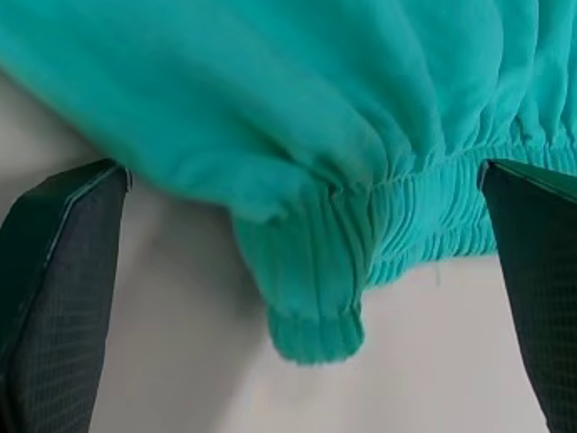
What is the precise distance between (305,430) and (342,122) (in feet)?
0.177

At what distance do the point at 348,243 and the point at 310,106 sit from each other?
0.022 metres

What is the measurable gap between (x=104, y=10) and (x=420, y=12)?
0.193 feet

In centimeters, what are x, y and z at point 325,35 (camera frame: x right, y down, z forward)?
(0.6, -2.9, 10.4)

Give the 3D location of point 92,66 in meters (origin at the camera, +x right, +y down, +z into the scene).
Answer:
(-0.026, -0.020, 0.084)

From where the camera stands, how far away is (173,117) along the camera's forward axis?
90 millimetres

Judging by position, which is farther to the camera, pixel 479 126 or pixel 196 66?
pixel 479 126

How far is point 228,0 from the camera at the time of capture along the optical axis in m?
0.094

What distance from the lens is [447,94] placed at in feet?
0.394

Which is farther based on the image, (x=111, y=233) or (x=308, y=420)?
(x=308, y=420)

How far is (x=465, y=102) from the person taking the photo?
0.123 meters

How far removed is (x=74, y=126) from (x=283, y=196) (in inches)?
1.30

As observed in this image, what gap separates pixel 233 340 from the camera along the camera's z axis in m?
0.108

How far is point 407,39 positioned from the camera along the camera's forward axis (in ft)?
0.357

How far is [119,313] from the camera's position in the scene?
0.310 feet

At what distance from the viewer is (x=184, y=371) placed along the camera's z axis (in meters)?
0.102

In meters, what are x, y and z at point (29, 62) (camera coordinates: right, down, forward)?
(-0.034, -0.020, 0.082)

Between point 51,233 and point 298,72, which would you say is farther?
point 298,72

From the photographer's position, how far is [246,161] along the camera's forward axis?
0.097m

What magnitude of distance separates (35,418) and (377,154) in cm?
6.8

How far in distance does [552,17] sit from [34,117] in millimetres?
116
